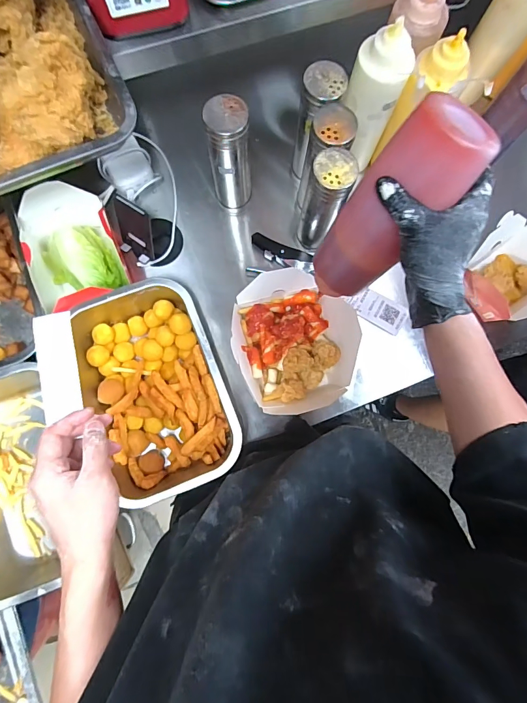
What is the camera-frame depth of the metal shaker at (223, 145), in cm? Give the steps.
Opposite edges: (225, 94), (228, 210)
Physical size across the line of sight ≈ 18.5 cm
Size in the image = √((228 − 225)² + (210 − 94)²) = 116 px
Focal length ≈ 380 px
Distance = focal length × physical size / size in the image = 380 × 18.5 / 116 = 60.6 cm
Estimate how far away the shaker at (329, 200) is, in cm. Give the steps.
Opposite edges: (341, 148), (312, 253)
Physical size across the line of sight ≈ 17.1 cm
Size in the image = √((341 − 312)² + (253 − 148)²) = 109 px
Distance = focal length × physical size / size in the image = 380 × 17.1 / 109 = 59.6 cm
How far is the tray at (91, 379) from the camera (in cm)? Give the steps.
Opposite edges: (116, 291), (190, 489)
Physical size across the line of sight ≈ 33.3 cm
Size in the image = √((190 − 116)² + (489 − 291)²) = 211 px
Distance = focal length × physical size / size in the image = 380 × 33.3 / 211 = 60.0 cm
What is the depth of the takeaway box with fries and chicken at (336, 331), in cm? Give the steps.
Opposite edges: (292, 268), (292, 416)
Physical size across the line of sight ≈ 23.5 cm
Size in the image = 416 − 268 = 148 px
Distance = focal length × physical size / size in the image = 380 × 23.5 / 148 = 60.3 cm
